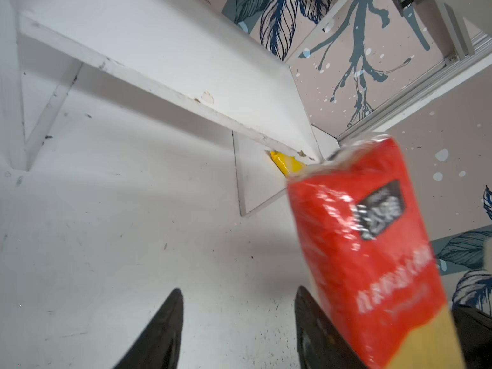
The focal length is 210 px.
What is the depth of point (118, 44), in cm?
15.0
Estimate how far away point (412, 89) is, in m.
0.720
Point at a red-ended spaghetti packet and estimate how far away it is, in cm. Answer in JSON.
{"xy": [365, 245], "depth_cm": 11.5}
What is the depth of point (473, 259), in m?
0.551
